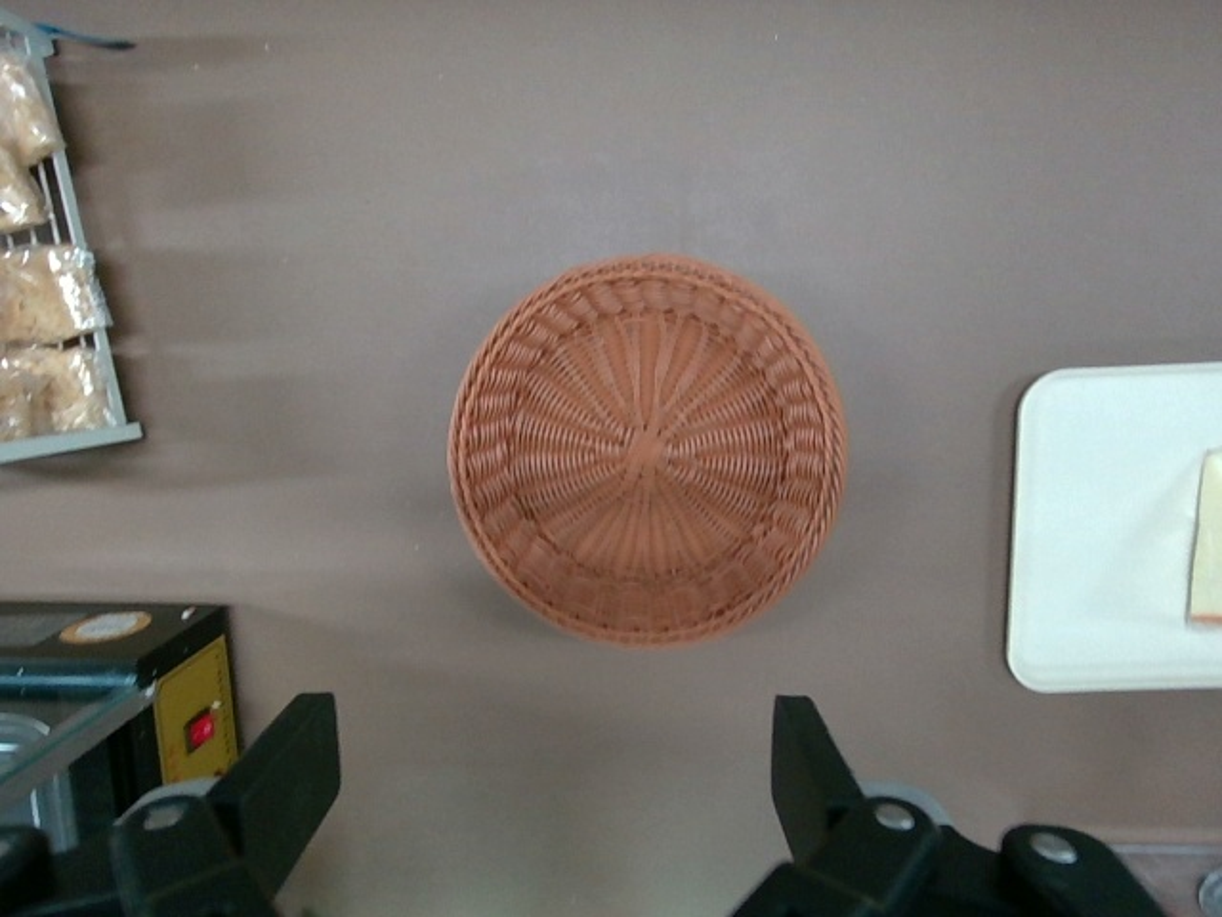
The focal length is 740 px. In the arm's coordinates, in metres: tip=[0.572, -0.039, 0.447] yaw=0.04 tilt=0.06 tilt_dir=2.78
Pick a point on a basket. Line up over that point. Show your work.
Basket: at (646, 447)
Where the gripper would land: (628, 457)
Offset right in the image ≈ 0.014 m
Offset up in the image ≈ 0.006 m
Image right, in the arm's axes = (cos(yaw), sin(yaw)) = (cos(0.04), sin(0.04)) = (0.999, 0.040)
Image up, in the arm's axes = (-sin(yaw), cos(yaw)) = (-0.040, 0.999)
Move = offset right × image right + offset up × image up = 0.014 × (0.999, 0.040) + 0.006 × (-0.040, 0.999) = (0.014, 0.007) m
Target = tip + move = (0.572, -0.039) + (0.014, 0.007) = (0.586, -0.032) m
Length of the move = √(0.014² + 0.007²) = 0.016 m
Lined up already (within 0.02 m)? 0.016 < 0.02, so yes
